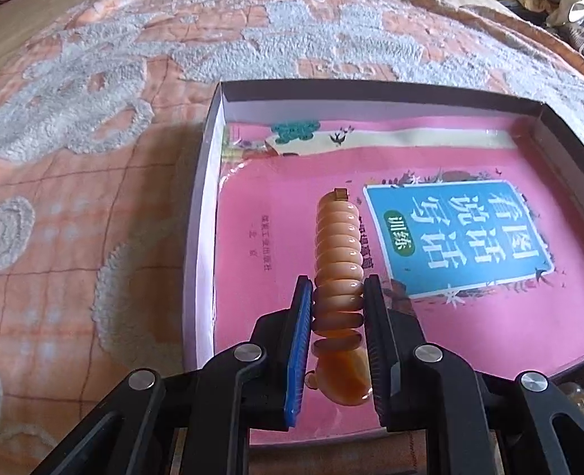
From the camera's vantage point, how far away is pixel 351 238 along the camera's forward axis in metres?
0.13

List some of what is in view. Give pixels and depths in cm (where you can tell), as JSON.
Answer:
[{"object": "orange beaded bracelet", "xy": [337, 251]}, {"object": "shallow open box", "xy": [207, 195], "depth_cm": 19.1}]

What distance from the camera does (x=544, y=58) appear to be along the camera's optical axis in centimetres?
41.7

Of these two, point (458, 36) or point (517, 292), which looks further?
point (458, 36)

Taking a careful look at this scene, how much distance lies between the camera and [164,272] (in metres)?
0.18

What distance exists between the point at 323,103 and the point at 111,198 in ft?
0.56

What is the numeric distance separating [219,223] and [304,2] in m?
0.44

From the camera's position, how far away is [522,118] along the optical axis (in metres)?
0.26

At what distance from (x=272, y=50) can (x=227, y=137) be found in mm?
162

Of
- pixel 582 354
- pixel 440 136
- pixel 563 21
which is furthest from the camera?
pixel 563 21

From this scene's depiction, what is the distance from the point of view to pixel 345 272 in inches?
4.56

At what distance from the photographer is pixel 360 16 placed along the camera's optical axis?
434 millimetres

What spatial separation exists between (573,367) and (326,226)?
0.446ft

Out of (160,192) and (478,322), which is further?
(160,192)

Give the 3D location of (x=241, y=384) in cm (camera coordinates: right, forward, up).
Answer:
(-1.1, 7.0, -3.2)

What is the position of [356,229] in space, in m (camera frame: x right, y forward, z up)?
(0.024, 0.130, 0.003)

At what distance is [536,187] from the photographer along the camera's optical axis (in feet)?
0.76

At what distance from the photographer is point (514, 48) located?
1.439 feet
